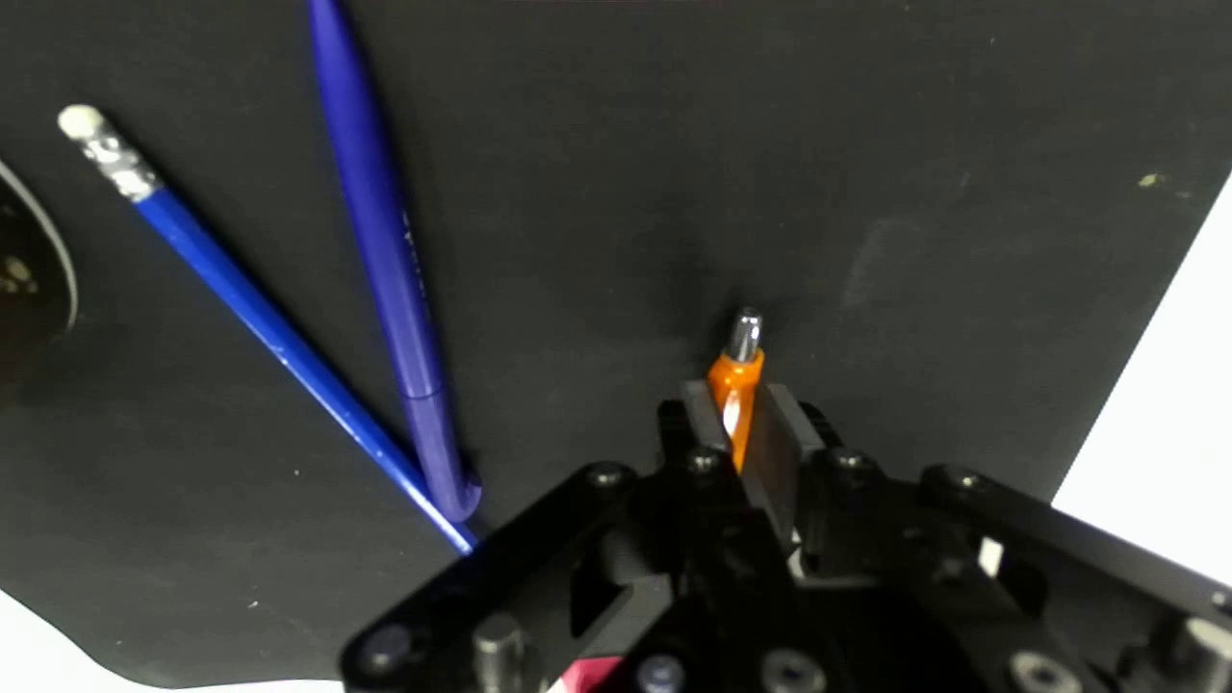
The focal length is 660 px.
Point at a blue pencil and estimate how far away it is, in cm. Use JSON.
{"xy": [88, 128], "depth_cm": 12.4}
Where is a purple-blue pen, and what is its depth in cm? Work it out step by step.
Position in the image: (348, 99)
Edges: (365, 265), (414, 253)
Apparent span = sqrt((414 - 365)^2 + (265 - 253)^2) = 50 px
Real span: about 1.0 cm
Distance = focal length * real span / apparent span = 660 * 1.0 / 50 = 13.2 cm
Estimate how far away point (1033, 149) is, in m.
0.142
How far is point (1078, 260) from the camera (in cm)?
16.1
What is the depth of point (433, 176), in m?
0.139
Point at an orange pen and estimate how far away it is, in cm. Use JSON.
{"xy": [733, 376], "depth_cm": 16.5}
